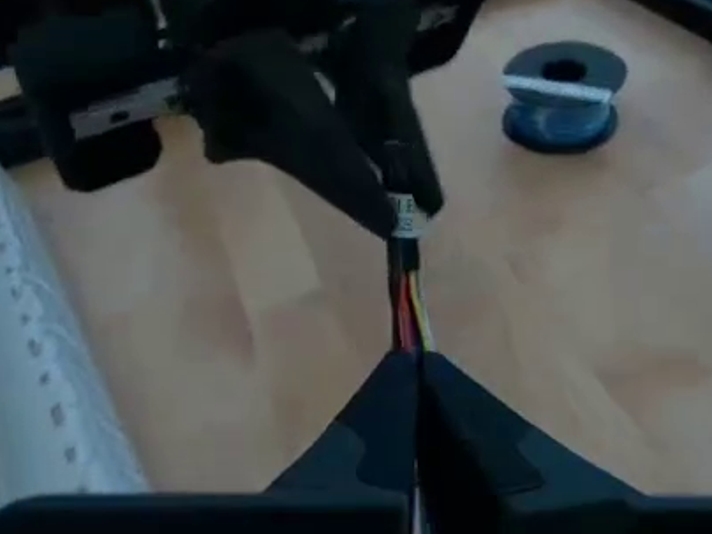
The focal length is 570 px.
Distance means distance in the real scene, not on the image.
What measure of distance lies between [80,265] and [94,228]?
0.03 m

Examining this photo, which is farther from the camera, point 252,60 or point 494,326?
point 494,326

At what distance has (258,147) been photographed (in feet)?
0.66

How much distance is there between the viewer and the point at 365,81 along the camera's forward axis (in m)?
0.21

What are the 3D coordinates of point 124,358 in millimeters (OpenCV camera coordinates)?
(-117, 47, 289)

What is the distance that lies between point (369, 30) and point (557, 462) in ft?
0.62

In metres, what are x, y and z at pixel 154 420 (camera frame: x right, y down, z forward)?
(-0.093, 0.071, 0.262)

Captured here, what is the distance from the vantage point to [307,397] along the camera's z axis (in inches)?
10.14

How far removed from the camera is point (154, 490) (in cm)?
24.0

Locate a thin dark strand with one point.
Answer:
(409, 332)

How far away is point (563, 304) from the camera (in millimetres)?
275

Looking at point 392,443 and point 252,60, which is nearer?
point 392,443

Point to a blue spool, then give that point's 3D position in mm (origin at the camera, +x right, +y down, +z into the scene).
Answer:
(559, 96), at (111, -93, 313)

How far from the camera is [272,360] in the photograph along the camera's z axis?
0.27 meters

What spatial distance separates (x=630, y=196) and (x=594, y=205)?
0.77 inches

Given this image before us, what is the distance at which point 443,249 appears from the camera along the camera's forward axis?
0.31 meters

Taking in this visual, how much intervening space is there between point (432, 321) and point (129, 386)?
15.1 cm

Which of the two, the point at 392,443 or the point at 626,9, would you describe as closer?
the point at 392,443

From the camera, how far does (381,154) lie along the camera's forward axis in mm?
204
